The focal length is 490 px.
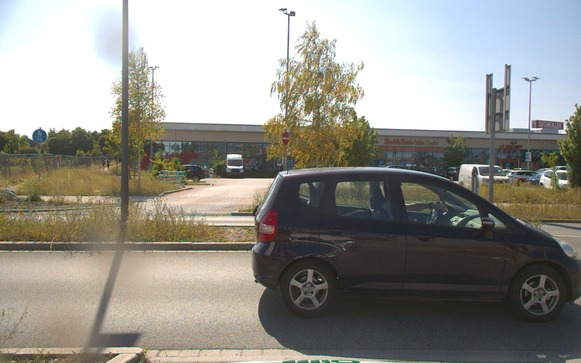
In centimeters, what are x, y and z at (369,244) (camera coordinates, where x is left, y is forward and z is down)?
(-77, 505, 65)

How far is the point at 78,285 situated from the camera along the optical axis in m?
6.21

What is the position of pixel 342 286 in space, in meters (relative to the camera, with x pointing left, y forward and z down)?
(-0.49, 5.07, 1.06)

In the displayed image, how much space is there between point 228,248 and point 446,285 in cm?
230

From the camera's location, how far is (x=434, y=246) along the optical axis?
503 centimetres

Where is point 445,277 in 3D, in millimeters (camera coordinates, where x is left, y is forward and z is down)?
(-1564, 5083, 979)

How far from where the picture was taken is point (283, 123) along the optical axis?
23.5 metres

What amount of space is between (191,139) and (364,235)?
64406 mm

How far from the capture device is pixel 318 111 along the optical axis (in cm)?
2250

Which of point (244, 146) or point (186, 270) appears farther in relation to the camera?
point (244, 146)

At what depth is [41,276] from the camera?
6675 millimetres

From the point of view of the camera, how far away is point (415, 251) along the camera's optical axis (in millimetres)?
5075

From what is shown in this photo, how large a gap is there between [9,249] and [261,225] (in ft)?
18.6

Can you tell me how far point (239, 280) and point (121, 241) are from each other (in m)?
4.51

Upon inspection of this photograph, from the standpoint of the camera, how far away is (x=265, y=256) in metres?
5.00

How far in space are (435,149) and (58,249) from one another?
6849 cm

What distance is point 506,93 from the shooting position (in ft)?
52.6

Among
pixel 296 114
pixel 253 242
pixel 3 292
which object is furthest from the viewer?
pixel 296 114

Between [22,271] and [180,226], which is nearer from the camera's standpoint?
[22,271]

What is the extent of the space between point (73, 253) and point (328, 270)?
5.01 metres

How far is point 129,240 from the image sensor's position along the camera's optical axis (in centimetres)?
874

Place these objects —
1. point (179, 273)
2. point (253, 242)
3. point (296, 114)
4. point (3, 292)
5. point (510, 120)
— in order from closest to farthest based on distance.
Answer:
1. point (253, 242)
2. point (3, 292)
3. point (179, 273)
4. point (510, 120)
5. point (296, 114)

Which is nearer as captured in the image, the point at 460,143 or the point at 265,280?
the point at 265,280
